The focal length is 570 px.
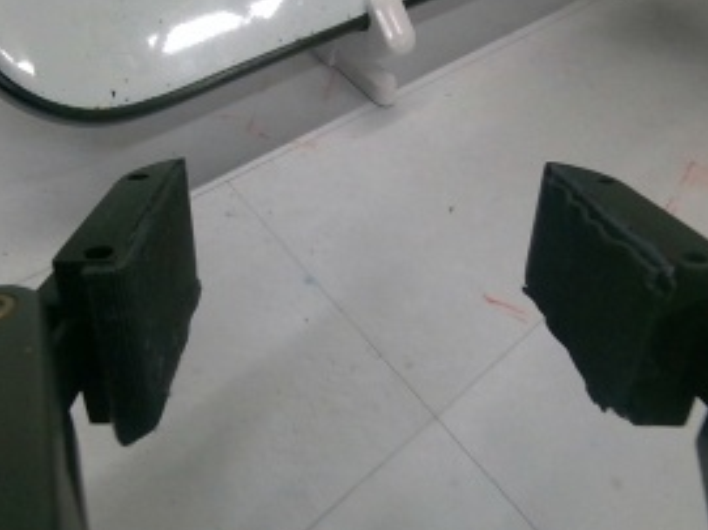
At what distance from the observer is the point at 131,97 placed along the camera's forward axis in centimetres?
14.4

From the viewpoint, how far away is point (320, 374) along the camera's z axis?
0.147 meters

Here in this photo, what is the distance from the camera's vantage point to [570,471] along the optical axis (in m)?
0.146

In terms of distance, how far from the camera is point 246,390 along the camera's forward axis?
0.141 meters

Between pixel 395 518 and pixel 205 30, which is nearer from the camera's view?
pixel 395 518

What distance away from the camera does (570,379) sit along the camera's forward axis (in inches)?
6.32

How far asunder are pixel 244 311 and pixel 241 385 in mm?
21

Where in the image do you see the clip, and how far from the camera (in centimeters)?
(390, 19), 18.3 centimeters

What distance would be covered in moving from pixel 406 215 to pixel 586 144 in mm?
86

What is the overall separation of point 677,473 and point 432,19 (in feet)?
0.632

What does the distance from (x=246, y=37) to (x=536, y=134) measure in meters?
0.115

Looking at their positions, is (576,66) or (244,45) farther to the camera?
(576,66)

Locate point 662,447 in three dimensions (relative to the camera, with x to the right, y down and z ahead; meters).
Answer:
(0.082, 0.049, 0.155)

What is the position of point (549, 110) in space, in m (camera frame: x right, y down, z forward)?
(0.077, -0.061, 0.225)

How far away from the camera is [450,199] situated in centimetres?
18.9

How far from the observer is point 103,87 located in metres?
0.140

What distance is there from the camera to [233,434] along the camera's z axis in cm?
13.5

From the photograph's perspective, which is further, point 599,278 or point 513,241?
point 513,241
